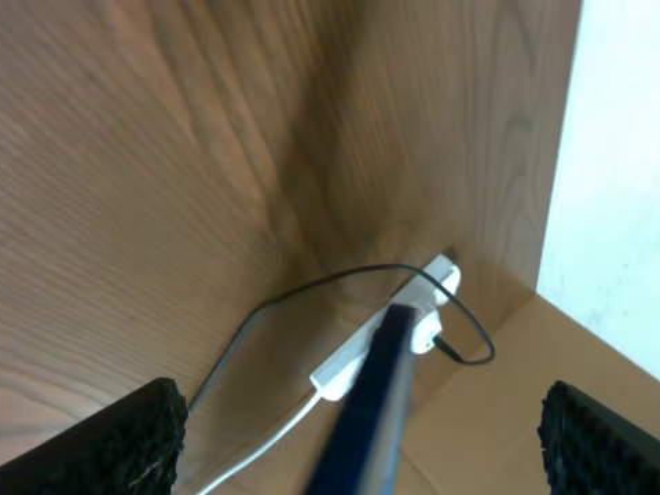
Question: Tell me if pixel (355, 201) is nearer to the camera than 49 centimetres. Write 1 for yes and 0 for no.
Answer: 1

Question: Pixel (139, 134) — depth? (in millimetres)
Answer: That's 225 millimetres.

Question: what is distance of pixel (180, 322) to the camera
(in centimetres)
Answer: 32.2 centimetres.

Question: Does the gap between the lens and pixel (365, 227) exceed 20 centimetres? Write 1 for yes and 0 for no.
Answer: 1

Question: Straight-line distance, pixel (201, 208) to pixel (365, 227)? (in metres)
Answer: The distance is about 0.159 metres.

